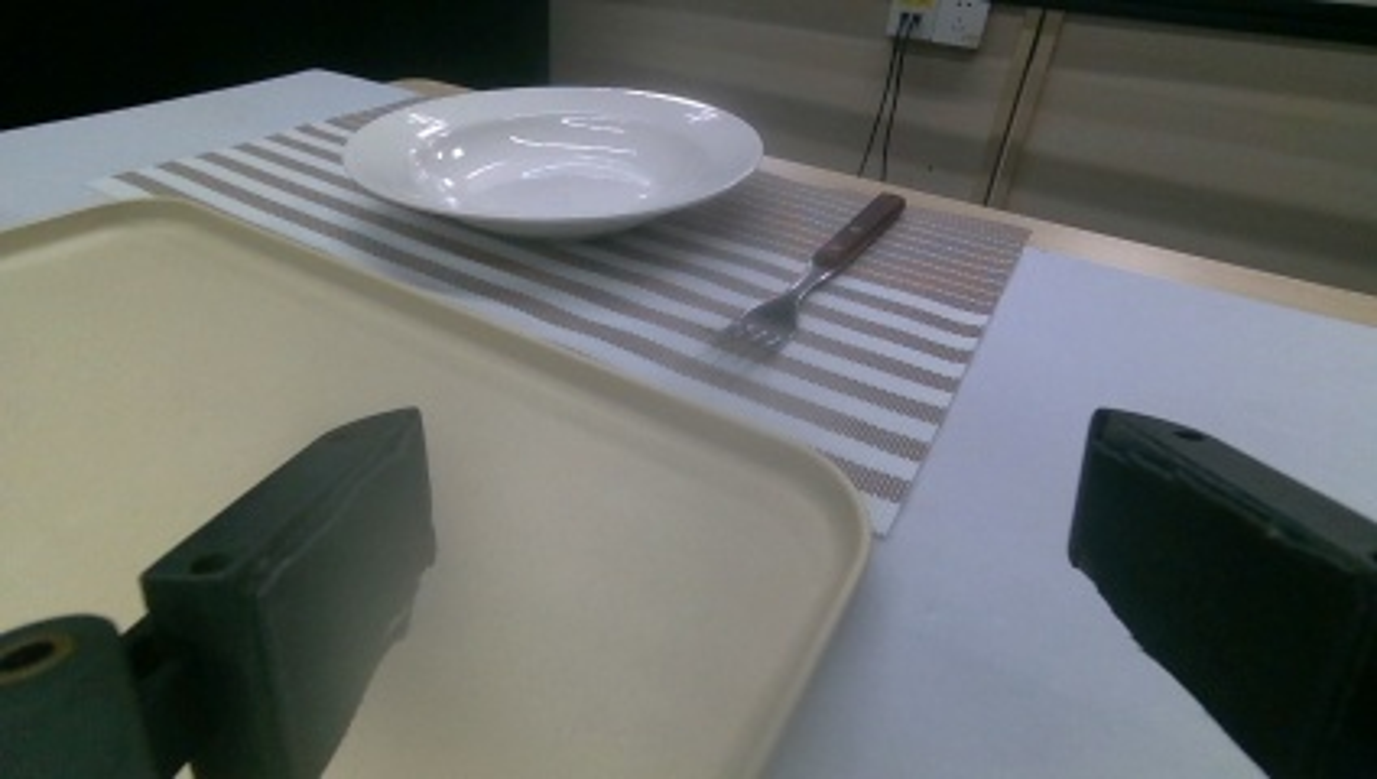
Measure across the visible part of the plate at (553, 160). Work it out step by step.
Actual span: about 19.7 cm
Edges: (345, 162), (758, 162)
Span in pixels = 758 - 345 = 413 px
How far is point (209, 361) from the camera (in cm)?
24.9
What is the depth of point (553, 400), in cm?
23.9
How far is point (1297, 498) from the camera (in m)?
0.06
